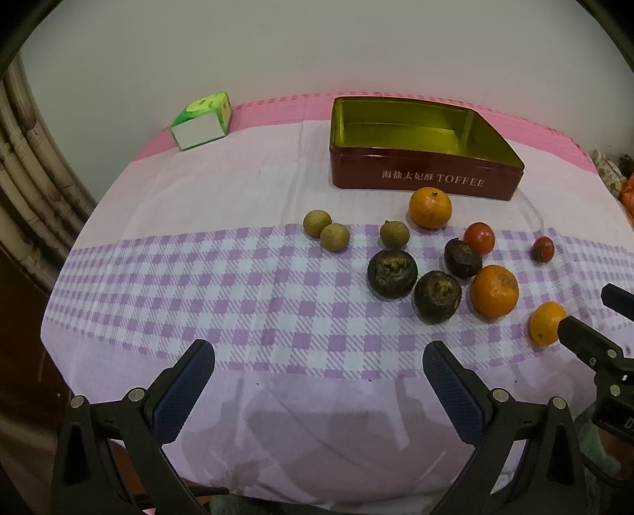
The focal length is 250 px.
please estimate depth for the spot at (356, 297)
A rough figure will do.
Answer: About 19 cm from the camera.
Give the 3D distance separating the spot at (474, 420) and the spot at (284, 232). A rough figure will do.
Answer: I'd say 21 cm.
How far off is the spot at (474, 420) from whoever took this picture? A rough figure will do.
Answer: Roughly 5 cm from the viewpoint.
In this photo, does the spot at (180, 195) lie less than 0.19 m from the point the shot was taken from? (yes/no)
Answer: No.
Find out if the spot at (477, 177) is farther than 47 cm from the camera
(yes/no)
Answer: No.
